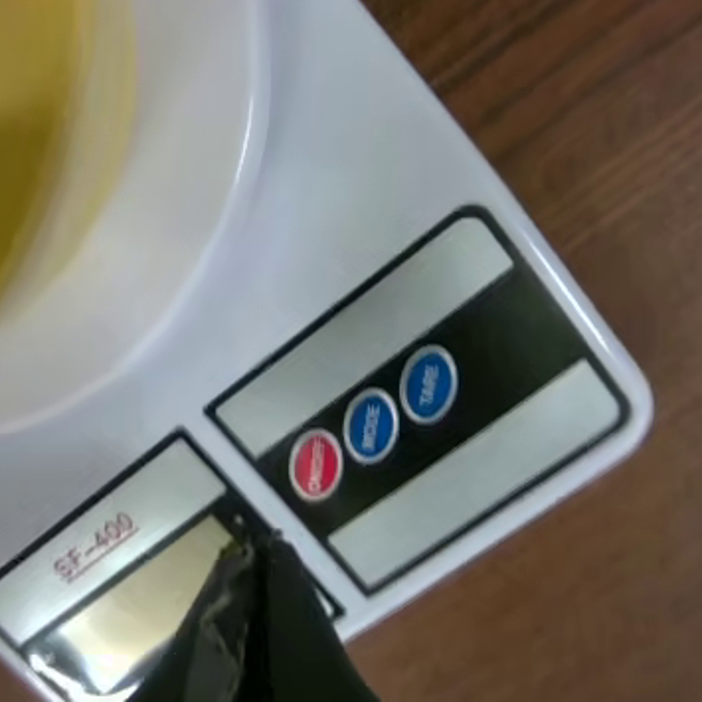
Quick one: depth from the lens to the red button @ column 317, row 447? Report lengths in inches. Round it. ~5 in
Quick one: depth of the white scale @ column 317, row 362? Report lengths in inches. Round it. ~5 in
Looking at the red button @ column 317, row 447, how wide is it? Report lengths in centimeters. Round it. ~1 cm
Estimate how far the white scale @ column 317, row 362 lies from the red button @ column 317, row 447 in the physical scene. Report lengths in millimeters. ~18 mm
